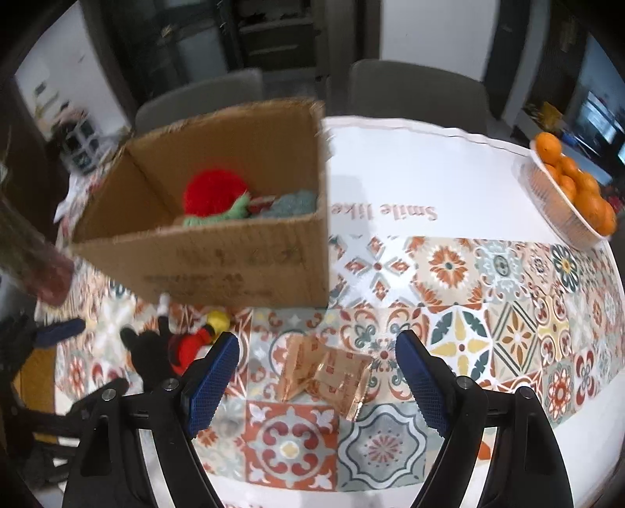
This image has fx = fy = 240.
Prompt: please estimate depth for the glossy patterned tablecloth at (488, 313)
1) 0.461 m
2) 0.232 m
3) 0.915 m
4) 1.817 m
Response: 2)

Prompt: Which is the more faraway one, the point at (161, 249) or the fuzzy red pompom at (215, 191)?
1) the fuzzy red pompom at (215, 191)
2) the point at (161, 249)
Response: 1)

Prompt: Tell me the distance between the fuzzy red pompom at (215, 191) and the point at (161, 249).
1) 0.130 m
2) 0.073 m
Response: 1)

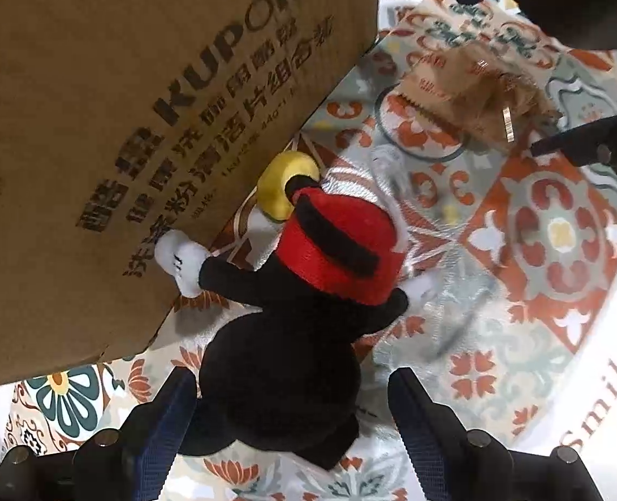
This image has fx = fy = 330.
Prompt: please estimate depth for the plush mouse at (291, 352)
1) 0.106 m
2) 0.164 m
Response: 1)

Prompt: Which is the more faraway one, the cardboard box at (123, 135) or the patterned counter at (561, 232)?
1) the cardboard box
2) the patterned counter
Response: 2)

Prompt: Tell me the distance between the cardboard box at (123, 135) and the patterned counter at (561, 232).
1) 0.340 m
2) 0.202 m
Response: 2)

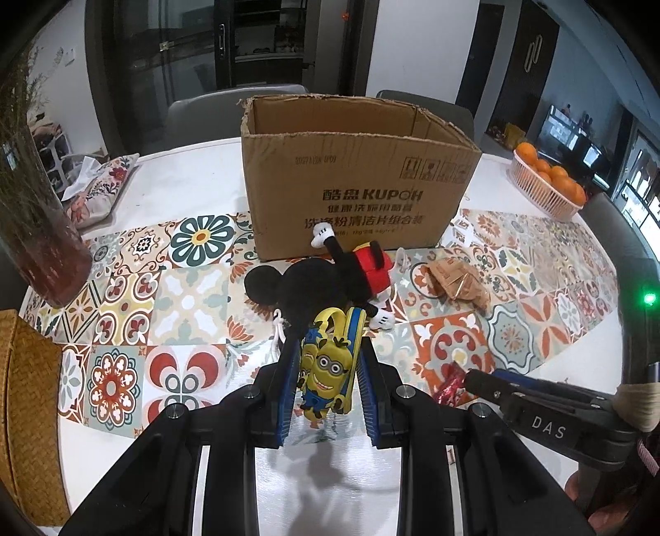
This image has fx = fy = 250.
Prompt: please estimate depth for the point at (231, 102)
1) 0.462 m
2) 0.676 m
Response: 1)

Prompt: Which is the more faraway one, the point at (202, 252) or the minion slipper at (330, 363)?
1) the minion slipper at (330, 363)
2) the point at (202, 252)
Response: 2)

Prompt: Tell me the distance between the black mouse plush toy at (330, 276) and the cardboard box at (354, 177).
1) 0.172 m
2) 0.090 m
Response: 2)

